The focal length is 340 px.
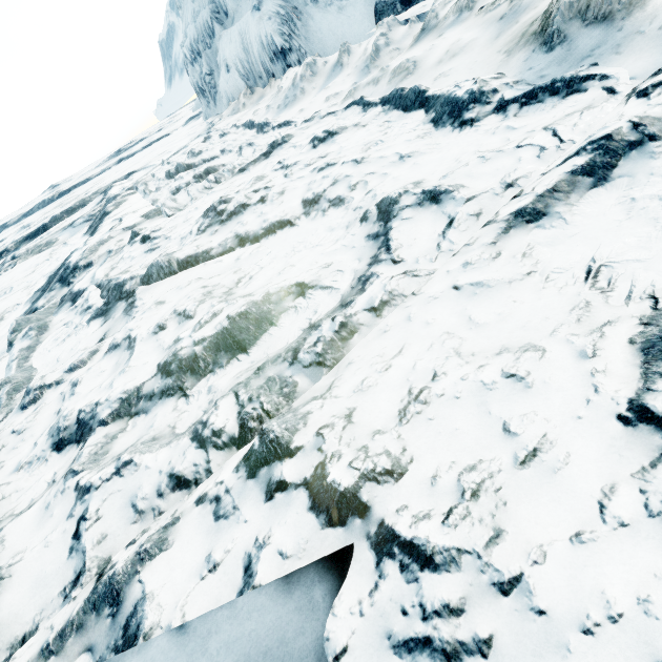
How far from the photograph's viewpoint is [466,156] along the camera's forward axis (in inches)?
148

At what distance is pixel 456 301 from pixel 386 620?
188 cm

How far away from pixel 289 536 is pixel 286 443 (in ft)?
1.53

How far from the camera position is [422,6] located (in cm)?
1014

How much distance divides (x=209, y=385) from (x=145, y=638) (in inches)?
67.0

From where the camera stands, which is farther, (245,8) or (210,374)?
(245,8)

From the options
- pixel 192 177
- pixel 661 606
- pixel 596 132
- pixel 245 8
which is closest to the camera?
pixel 661 606

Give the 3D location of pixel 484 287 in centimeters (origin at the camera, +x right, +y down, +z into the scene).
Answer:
(110, -31, 239)

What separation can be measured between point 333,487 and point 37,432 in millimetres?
3709

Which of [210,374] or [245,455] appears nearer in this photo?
[245,455]

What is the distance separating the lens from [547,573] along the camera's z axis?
1.26 meters

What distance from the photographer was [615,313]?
1924mm

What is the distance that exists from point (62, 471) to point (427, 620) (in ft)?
10.6

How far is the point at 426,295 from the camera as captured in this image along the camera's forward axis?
103 inches

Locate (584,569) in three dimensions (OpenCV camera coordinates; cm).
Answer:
(93, 87, 123)

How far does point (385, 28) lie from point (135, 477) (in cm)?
1185

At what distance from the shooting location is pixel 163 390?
3111 mm

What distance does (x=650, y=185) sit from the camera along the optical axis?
8.16 feet

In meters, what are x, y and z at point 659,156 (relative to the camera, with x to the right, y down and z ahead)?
(2.55, -1.36, 2.61)

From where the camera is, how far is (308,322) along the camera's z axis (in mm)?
3053

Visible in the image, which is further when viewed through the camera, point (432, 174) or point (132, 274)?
point (132, 274)

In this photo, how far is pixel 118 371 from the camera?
11.8 ft

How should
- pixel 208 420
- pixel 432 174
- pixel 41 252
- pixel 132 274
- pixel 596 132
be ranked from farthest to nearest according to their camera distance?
1. pixel 41 252
2. pixel 132 274
3. pixel 432 174
4. pixel 596 132
5. pixel 208 420
